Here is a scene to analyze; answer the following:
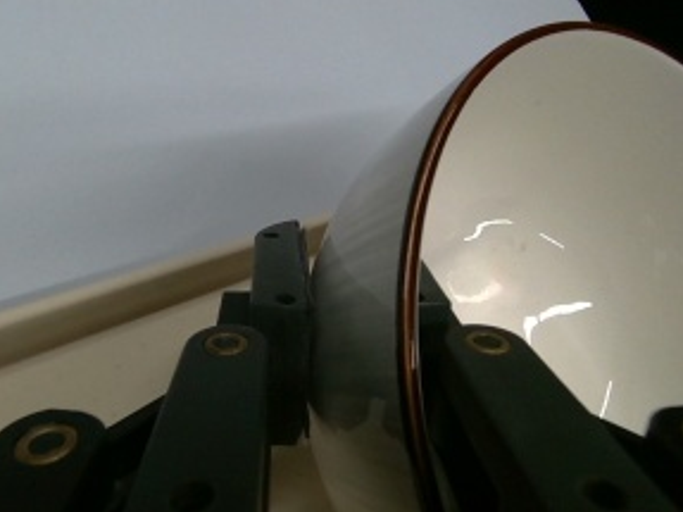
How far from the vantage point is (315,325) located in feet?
0.301

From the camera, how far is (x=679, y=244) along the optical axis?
167 mm

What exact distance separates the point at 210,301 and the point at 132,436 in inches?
2.28

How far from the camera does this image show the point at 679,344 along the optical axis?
0.168m

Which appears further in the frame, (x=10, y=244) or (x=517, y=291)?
(x=517, y=291)

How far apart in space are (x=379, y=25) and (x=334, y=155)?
0.071 metres

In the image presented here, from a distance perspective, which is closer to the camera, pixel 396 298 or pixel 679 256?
pixel 396 298

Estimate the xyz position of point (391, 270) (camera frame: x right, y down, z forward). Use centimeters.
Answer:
(0.7, 0.2, 7.9)

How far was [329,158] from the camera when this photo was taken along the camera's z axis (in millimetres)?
162

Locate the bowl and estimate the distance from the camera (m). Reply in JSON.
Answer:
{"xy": [596, 267], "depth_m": 0.172}

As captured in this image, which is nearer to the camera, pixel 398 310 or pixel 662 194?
pixel 398 310

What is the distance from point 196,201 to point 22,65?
0.052 metres

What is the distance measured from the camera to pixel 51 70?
12.2 centimetres

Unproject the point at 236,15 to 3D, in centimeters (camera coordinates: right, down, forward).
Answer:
(-3.3, -7.6, 16.3)

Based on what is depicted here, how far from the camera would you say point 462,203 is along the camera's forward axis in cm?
15.7

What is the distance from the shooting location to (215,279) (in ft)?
0.393

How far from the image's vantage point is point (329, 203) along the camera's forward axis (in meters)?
0.155

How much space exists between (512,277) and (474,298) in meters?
0.015
